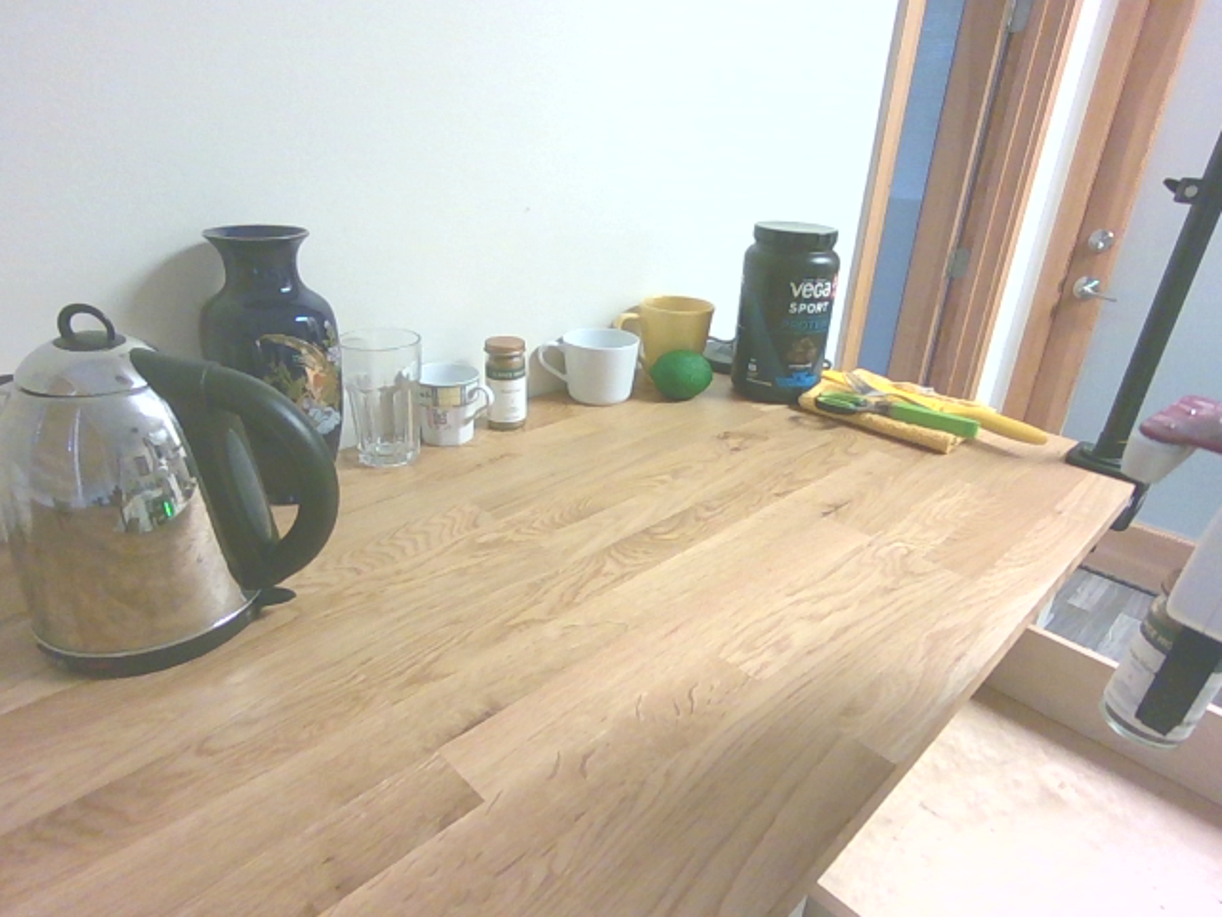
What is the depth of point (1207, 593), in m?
0.35
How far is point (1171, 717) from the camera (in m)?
0.43
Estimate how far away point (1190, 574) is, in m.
0.35
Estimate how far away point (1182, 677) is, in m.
0.42
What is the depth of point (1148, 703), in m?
0.44
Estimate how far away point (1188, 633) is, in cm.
41.0
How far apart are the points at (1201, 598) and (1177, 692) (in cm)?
11.4
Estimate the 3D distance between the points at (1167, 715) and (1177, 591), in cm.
12.9
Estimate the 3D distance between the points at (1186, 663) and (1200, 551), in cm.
11.0
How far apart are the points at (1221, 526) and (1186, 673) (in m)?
0.13
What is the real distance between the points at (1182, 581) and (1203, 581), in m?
0.008
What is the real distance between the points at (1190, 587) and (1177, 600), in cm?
1.0
